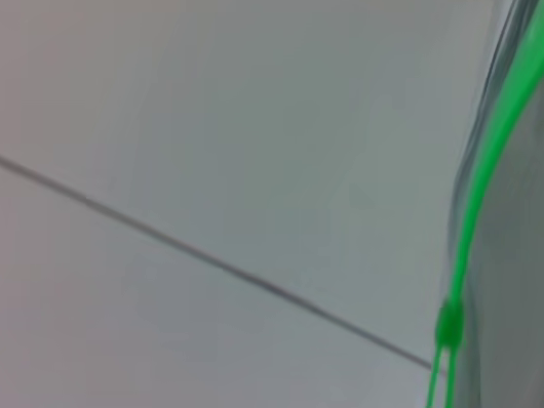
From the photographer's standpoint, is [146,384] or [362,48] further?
[362,48]

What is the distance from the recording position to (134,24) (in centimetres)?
40.5

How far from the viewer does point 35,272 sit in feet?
1.13

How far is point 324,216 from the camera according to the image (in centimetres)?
42.1

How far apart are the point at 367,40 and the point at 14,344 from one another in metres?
0.32

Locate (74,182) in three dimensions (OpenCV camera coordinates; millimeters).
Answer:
(-114, -12, 365)

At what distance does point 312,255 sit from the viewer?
0.41 metres

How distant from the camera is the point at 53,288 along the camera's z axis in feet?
1.14

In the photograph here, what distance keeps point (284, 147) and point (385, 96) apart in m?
0.10

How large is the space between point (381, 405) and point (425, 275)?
9.5cm

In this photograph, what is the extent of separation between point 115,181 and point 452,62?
11.18 inches

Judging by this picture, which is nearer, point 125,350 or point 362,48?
point 125,350

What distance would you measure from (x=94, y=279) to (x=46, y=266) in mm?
27

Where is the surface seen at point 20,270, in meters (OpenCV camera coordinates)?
(-0.136, 0.036, 0.343)

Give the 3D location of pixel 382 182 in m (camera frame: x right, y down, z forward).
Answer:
(0.079, -0.015, 0.445)

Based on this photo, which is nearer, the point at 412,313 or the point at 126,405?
the point at 126,405

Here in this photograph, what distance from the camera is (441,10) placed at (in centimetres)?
50.5

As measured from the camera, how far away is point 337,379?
1.300 ft

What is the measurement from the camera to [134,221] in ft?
1.22

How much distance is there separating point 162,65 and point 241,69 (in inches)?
2.15

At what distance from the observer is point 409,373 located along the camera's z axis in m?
0.42
